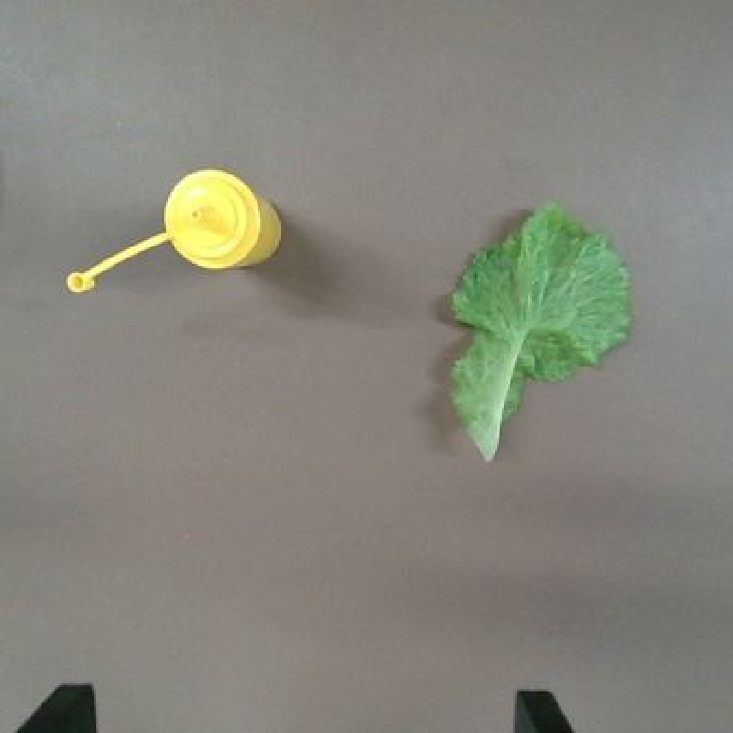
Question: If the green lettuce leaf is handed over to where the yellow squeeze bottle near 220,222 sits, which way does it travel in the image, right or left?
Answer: left

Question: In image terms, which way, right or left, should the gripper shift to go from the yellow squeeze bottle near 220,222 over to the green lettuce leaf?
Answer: right

